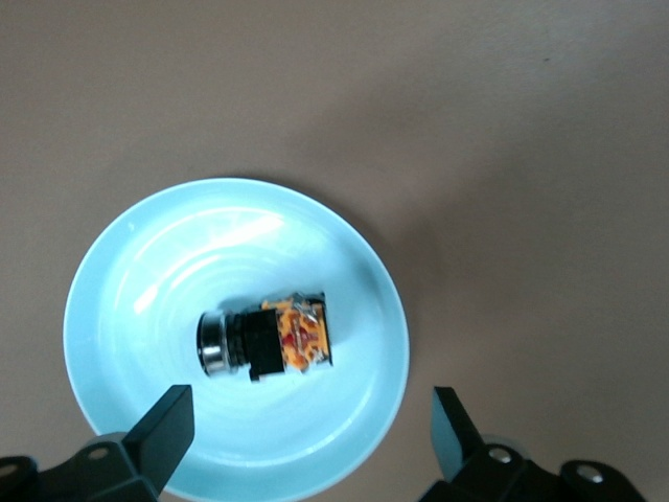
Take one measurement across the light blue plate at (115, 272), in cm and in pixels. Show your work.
True size ≈ 18.4 cm
Edges: (63, 340), (408, 340)
Size in pixels = 408 - 63 = 345 px
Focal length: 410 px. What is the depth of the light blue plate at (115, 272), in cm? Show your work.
Depth = focal length · true size / size in pixels = 410 · 18.4 / 345 = 21.9 cm
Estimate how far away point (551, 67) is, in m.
0.21
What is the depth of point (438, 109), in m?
0.21
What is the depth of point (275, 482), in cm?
23.6
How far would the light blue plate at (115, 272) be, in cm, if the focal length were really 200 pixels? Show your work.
Depth = focal length · true size / size in pixels = 200 · 18.4 / 345 = 10.7 cm
